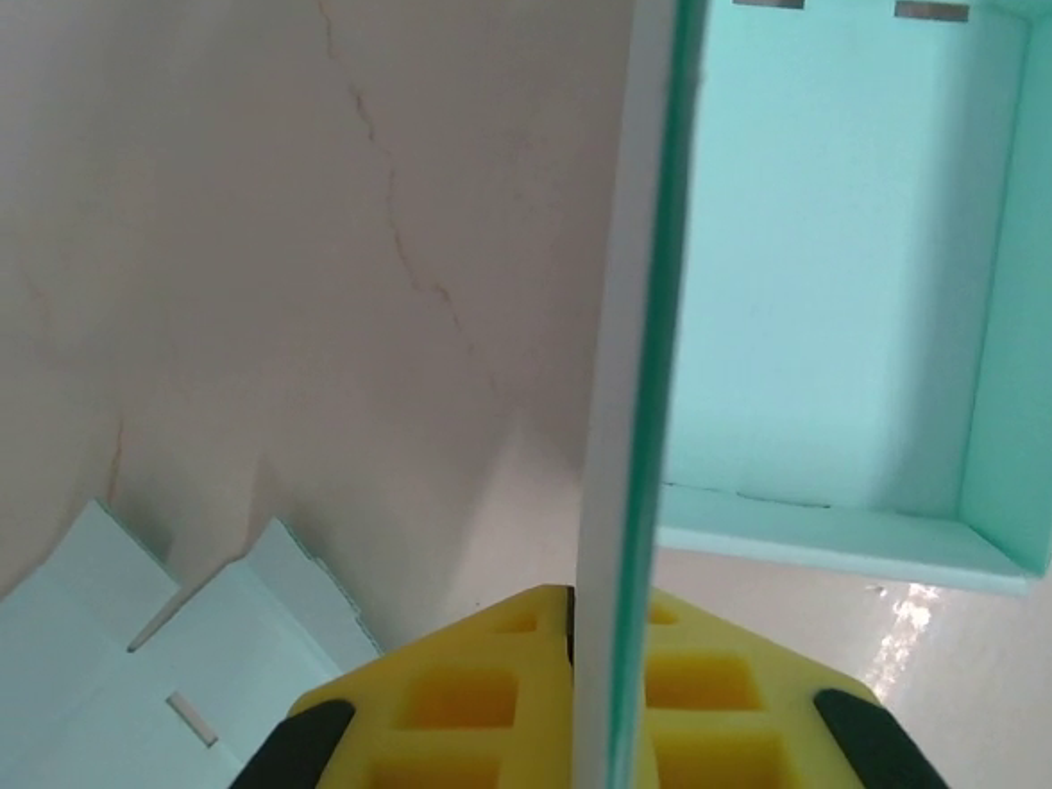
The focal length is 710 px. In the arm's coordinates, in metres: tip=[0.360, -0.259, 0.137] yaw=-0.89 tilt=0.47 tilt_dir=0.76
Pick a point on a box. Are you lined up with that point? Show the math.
Box: pixel (913, 113)
Going straight down, the gripper lands at: (600, 486)
Gap right in the picture ≈ 0.091 m
Gap up in the picture ≈ 0.105 m
Picture right, in the arm's axes = (cos(yaw), sin(yaw)) = (cos(-0.89), sin(-0.89)) = (0.629, -0.777)
Picture up, in the arm's axes = (-sin(yaw), cos(yaw)) = (0.777, 0.629)
Move = gap right × picture right + gap up × picture up = 0.091 × (0.629, -0.777) + 0.105 × (0.777, 0.629) = (0.139, -0.005) m
New position = tip + move = (0.360, -0.259) + (0.139, -0.005) = (0.499, -0.264) m
Distance to move = √(0.139² + (-0.005)²) = 0.139 m
Lined up (within 0.02 m)? 0.139 ≥ 0.02, so no
